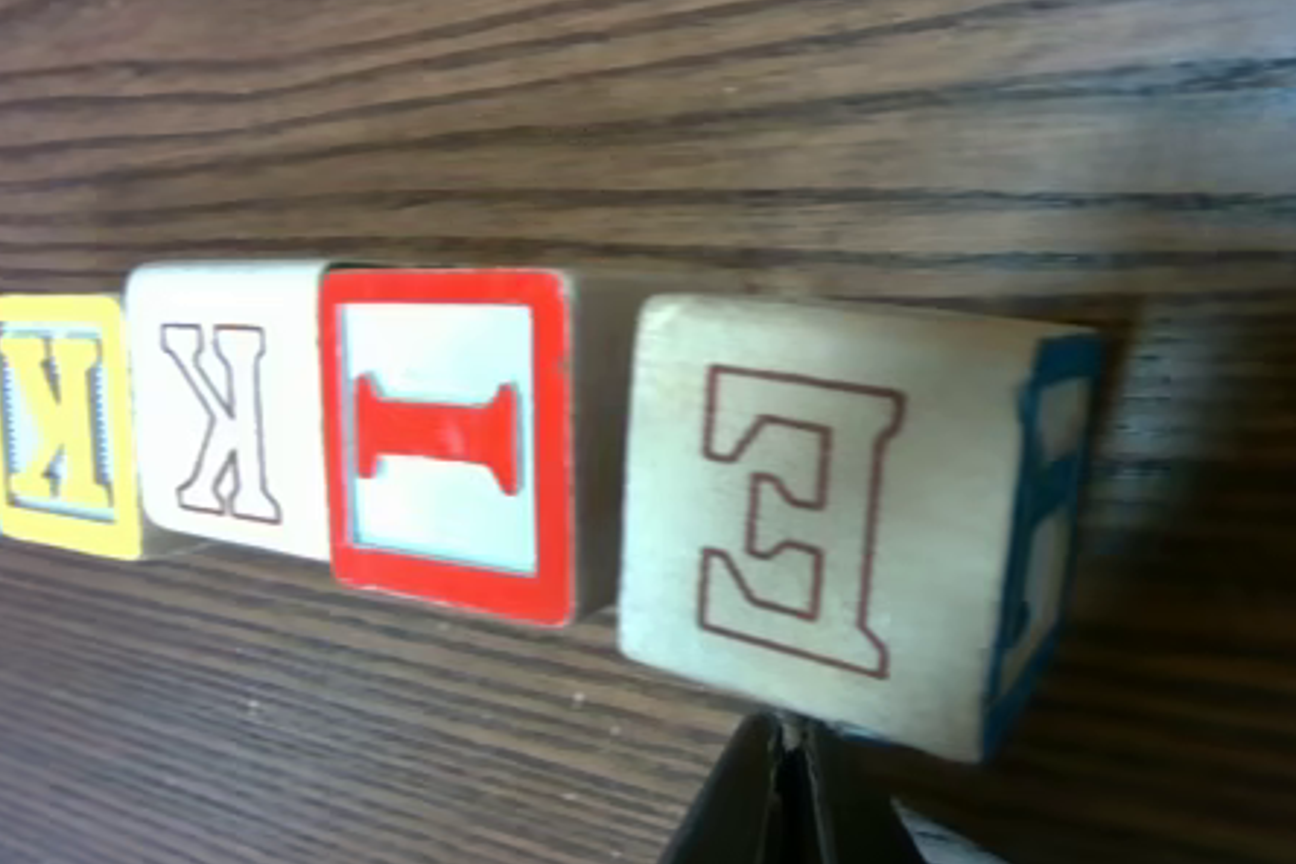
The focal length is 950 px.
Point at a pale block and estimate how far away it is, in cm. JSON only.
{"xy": [812, 532], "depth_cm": 6.8}
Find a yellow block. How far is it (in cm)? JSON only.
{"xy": [62, 424], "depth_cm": 10.7}
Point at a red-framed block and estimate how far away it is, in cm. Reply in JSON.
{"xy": [448, 442], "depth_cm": 8.2}
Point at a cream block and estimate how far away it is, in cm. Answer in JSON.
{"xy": [232, 439], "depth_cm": 9.5}
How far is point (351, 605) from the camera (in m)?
0.134
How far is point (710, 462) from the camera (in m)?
0.070
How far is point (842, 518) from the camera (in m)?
0.067
